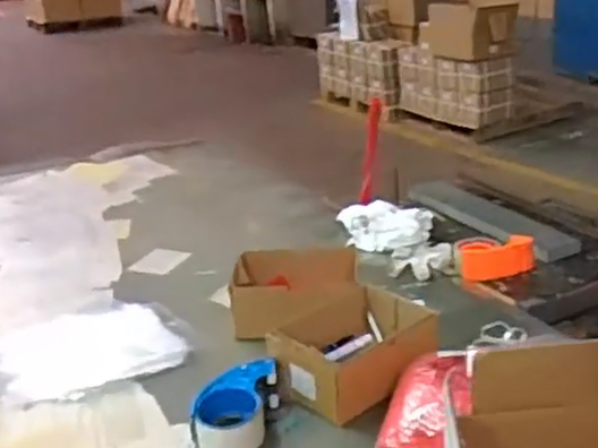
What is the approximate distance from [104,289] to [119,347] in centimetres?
22.6

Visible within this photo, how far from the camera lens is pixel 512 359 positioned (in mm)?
368

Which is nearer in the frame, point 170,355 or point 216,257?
point 170,355

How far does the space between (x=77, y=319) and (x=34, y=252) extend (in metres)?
0.328

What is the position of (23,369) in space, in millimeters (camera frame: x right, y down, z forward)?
(-386, 207, 1182)

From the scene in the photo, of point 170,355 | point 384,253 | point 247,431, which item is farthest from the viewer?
point 384,253

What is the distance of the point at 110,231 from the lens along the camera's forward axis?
5.565ft

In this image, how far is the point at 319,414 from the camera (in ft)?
3.375

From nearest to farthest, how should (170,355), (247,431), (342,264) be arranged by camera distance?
1. (247,431)
2. (170,355)
3. (342,264)

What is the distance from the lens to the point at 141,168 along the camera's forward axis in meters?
2.067

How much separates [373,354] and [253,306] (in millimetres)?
264

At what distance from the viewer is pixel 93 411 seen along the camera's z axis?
3.607 ft

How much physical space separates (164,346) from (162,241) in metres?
0.456

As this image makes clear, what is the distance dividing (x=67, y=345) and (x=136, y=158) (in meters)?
0.943

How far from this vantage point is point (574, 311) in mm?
1293

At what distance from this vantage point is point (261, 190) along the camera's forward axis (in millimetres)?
1872

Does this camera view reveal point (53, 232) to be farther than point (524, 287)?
Yes

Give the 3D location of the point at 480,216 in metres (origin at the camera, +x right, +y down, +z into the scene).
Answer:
(0.387, -0.016, 1.655)

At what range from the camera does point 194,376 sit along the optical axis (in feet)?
3.957

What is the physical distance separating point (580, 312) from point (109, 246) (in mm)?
916

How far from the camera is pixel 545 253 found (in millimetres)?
1432

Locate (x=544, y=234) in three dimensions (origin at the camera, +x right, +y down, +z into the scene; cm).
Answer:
(49.1, 2.1, 154.3)

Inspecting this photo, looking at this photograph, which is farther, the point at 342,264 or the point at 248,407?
the point at 342,264
